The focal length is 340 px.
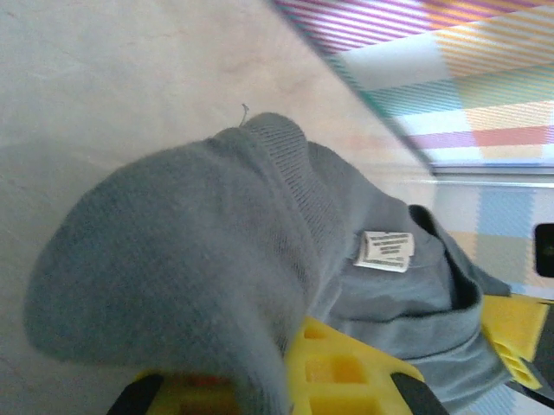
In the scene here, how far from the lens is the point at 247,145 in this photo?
0.081 metres

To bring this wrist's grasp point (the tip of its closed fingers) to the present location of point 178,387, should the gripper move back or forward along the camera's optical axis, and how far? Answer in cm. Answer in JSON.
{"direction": "back", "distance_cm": 3.4}

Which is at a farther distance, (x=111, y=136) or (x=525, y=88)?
(x=525, y=88)

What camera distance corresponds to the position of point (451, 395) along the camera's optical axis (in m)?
0.203

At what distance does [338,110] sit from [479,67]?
0.133 m

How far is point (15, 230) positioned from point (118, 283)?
0.091m

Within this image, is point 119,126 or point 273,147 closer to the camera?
point 273,147

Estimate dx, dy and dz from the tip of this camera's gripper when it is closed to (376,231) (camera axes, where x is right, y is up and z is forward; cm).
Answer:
(4.5, 2.5, 5.5)

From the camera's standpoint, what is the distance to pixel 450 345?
18.6 centimetres

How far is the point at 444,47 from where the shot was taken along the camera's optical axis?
0.282 meters

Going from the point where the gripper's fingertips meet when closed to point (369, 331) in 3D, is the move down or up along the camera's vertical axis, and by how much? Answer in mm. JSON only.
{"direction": "down", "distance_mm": 23}

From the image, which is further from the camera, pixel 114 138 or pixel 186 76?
pixel 186 76

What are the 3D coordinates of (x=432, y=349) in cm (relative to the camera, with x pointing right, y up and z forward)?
(8.7, -7.6, 18.2)

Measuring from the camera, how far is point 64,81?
12.8 centimetres

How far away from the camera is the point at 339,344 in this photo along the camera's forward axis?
74 millimetres

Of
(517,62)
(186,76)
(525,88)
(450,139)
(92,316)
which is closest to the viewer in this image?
(92,316)

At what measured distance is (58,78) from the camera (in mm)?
127

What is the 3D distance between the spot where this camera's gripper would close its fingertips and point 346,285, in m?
0.065

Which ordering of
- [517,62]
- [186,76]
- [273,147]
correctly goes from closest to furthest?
1. [273,147]
2. [186,76]
3. [517,62]

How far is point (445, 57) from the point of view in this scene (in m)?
0.297

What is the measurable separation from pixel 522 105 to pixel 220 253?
1.449ft

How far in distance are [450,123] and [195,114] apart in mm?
397

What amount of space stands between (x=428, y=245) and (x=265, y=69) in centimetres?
14.9

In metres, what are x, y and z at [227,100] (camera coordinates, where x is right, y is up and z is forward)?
(-0.026, 0.063, 0.198)

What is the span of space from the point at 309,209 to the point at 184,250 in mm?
42

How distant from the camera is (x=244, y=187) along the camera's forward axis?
0.248 feet

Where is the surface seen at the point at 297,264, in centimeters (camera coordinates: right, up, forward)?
(0.6, -1.3, 7.8)
